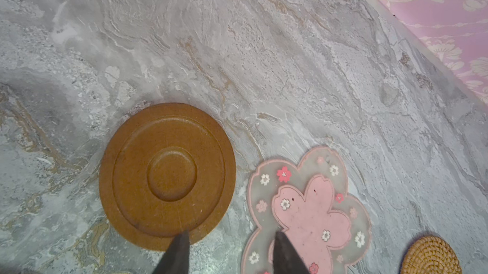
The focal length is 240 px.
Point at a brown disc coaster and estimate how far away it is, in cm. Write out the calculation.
Pixel: (168, 168)
Opposite edges: (99, 193), (234, 158)
Size in pixels = sqrt((234 - 99)^2 + (193 - 158)^2) = 139 px
Actual size ≈ 10.8 cm
Depth = focal length * actual size / size in pixels = 240 * 10.8 / 139 = 18.6 cm
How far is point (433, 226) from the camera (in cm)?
30.8
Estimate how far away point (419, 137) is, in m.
0.323
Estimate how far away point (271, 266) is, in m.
0.224
